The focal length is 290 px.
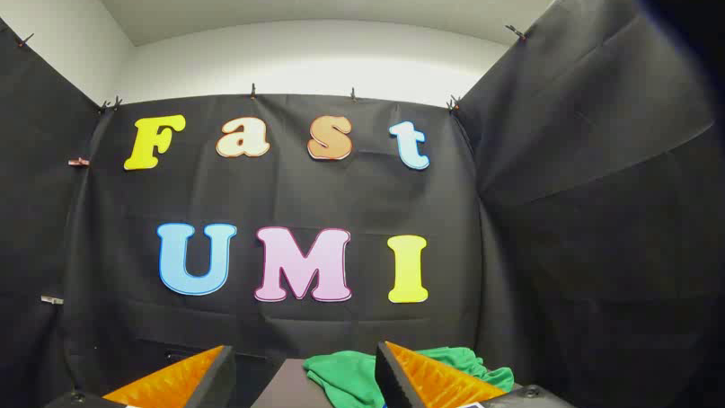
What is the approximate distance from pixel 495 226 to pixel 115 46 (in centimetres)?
266.8

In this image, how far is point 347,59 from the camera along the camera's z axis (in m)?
1.626

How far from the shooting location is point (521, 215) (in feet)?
3.216

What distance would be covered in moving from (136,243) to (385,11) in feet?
8.023

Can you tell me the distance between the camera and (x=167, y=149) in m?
1.071

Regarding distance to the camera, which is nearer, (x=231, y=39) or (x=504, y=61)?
(x=504, y=61)

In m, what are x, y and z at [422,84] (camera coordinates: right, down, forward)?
(0.395, -0.828, 1.640)

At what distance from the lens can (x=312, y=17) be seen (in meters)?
1.841

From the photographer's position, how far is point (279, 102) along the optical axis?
4.250 ft

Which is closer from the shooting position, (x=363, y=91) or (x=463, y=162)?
(x=463, y=162)

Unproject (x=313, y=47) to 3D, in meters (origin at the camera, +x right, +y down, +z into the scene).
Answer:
(-0.264, -1.179, 1.645)

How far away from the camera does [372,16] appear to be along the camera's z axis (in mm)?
1907

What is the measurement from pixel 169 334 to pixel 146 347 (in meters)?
0.126

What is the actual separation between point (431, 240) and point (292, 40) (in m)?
1.664

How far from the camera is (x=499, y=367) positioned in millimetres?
860

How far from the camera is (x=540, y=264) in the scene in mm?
862

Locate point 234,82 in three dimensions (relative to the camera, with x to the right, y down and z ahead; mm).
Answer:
(-677, -807, 1414)

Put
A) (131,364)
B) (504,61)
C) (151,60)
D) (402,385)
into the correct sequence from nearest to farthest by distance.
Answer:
1. (402,385)
2. (131,364)
3. (504,61)
4. (151,60)

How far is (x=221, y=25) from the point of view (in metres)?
1.699

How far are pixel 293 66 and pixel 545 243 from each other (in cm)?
161.6

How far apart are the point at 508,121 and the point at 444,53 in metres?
1.248

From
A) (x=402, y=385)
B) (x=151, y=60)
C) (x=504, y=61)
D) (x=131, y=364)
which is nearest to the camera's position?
(x=402, y=385)

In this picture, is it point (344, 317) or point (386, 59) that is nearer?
point (344, 317)
